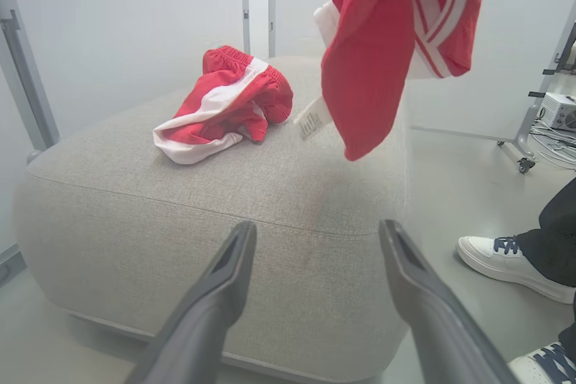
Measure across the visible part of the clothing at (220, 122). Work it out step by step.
Real size ≈ 15.1 cm
Opposite edges: (194, 163), (262, 61)
Apparent size = √((262 - 194)² + (163 - 61)²) = 123 px
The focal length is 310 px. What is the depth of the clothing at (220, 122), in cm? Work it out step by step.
Distance from the camera = focal length × real size / apparent size = 310 × 15.1 / 123 = 38.1 cm
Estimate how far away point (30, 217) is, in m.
0.360
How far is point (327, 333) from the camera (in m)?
0.335
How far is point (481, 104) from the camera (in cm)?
119.7
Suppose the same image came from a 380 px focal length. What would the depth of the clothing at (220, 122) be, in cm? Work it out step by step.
Distance from the camera = focal length × real size / apparent size = 380 × 15.1 / 123 = 46.7 cm
